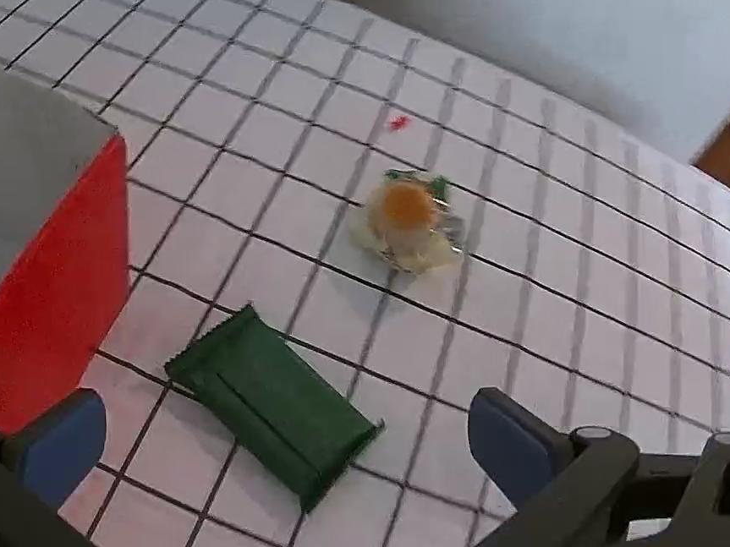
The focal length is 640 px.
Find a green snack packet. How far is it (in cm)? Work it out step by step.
Position in the image: (276, 407)
Edges: (206, 333), (345, 470)
Apparent span = √((345 − 206)² + (470 − 333)²) = 195 px
Real span ≈ 8.5 cm
Distance from the camera = focal length × real span ÷ apparent span = 640 × 8.5 ÷ 195 = 27.9 cm
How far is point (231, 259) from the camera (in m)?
0.319
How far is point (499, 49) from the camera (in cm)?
112.1
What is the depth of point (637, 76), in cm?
105.8
